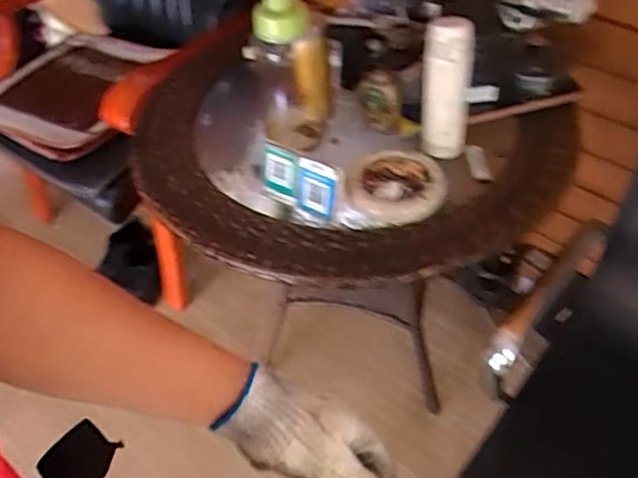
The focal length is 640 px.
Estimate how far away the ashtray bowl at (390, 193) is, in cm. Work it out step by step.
Edges: (346, 188), (447, 188)
True size ≈ 15.9 cm
Apparent size = 447 - 346 = 101 px
Distance from the camera = focal length · true size / apparent size = 640 · 15.9 / 101 = 100.8 cm
